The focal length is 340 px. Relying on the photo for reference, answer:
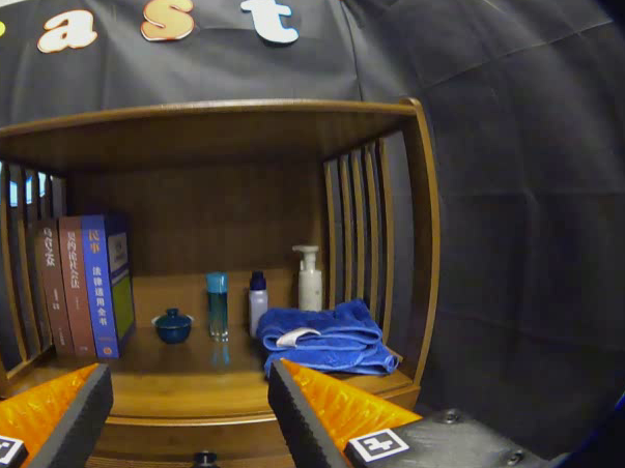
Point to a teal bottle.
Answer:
(218, 305)

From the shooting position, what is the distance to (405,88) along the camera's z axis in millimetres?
1142

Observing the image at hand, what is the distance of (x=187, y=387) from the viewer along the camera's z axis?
1.241 feet

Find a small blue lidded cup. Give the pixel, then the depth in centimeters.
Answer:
(174, 323), 53.8 centimeters

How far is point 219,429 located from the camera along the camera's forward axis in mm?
309

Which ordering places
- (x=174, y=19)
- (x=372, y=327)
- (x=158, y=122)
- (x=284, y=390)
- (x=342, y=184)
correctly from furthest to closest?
(x=174, y=19)
(x=342, y=184)
(x=372, y=327)
(x=158, y=122)
(x=284, y=390)

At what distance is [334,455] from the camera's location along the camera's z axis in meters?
0.073

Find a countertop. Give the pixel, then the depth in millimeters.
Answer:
(183, 384), 387 millimeters

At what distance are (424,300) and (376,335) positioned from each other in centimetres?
10.0

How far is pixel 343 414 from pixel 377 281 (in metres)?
0.431

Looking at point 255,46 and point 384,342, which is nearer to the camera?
point 384,342

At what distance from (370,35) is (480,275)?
3.809ft

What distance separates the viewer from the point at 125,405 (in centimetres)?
30.9

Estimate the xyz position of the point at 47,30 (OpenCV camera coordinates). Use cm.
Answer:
(-94.8, -97.0, 80.0)

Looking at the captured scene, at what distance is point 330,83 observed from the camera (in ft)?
3.974

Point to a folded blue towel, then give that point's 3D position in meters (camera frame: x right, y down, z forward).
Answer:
[328, 338], at (0.029, 0.157, 0.439)

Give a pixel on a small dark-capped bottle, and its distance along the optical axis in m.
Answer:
(258, 300), 0.579 m

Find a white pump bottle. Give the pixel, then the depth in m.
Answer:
(310, 276), 0.623 m

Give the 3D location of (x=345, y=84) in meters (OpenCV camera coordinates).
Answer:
(0.177, -0.663, 1.236)

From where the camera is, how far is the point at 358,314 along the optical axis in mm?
504

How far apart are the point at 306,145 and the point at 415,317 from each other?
1.117ft

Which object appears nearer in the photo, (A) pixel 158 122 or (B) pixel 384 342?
(A) pixel 158 122

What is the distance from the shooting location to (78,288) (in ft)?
1.394
